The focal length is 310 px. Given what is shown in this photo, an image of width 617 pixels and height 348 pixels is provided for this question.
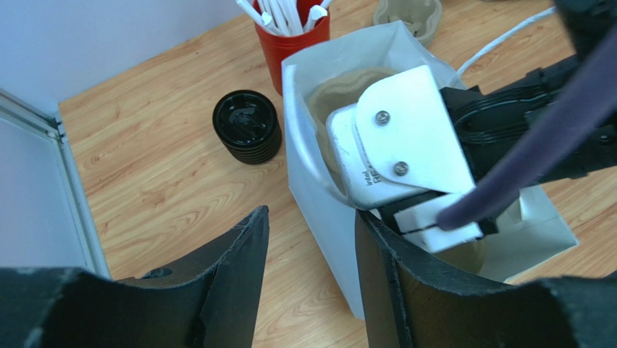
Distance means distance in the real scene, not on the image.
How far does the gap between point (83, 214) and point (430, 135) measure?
619 mm

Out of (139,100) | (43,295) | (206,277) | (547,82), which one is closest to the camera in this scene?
(43,295)

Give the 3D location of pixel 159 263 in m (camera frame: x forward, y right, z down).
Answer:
(0.472, -0.234, 0.131)

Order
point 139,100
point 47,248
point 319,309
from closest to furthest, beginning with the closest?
point 319,309, point 47,248, point 139,100

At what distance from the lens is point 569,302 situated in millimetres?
31

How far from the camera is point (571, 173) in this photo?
146 millimetres

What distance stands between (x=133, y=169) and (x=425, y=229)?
543mm

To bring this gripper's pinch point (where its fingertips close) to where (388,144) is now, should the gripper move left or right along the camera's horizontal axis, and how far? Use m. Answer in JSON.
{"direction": "right", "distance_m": 0.028}

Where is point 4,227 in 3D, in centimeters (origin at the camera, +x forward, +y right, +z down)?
(42.0, -41.9, 6.8)

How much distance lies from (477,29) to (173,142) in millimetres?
582

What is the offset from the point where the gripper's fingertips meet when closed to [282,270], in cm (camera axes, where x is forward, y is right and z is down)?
(30.7, -4.4, 11.8)

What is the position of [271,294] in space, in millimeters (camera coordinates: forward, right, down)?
(447, -60, 168)

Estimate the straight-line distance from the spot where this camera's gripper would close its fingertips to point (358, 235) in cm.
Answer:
2.6

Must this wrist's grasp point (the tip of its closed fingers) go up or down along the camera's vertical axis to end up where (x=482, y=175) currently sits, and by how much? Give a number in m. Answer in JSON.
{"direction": "up", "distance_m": 0.019}

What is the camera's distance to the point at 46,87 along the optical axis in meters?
0.544

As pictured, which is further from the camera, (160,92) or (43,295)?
(160,92)

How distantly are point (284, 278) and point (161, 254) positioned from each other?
0.193 metres

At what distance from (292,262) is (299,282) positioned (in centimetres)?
3.0

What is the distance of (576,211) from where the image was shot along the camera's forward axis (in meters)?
0.453

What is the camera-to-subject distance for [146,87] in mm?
578

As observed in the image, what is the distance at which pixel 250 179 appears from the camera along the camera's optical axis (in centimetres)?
50.5

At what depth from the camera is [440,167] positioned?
0.110m

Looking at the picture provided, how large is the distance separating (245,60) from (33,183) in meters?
0.411

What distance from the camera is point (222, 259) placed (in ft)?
0.276

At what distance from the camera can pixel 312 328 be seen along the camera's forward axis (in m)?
0.429

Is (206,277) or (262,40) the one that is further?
(262,40)
